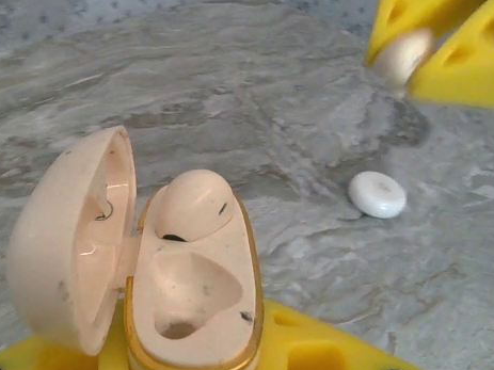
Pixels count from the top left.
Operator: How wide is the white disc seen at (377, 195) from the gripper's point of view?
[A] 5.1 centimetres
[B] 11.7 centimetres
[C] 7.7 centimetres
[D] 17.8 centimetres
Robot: [A]
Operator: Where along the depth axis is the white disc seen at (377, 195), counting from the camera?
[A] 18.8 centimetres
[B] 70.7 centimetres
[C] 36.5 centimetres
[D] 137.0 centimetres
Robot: [C]
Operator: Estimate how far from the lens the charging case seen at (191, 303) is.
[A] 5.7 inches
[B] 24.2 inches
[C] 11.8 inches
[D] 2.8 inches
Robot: [D]
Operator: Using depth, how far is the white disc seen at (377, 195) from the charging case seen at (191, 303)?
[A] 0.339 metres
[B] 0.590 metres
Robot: [A]
